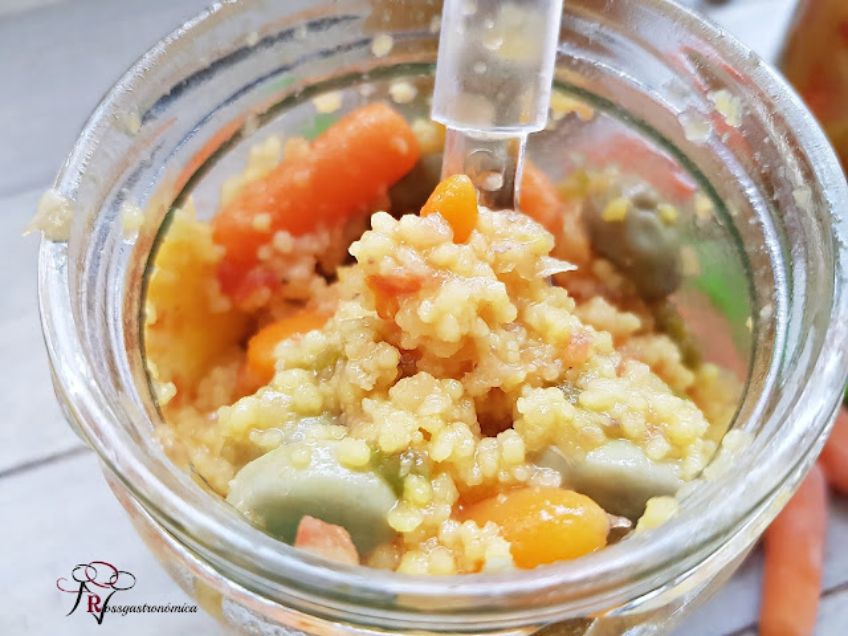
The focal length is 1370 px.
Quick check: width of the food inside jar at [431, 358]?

0.066 m

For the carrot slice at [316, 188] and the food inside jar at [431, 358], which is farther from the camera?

the carrot slice

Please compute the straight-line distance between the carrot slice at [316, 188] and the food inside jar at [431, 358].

0.037 m

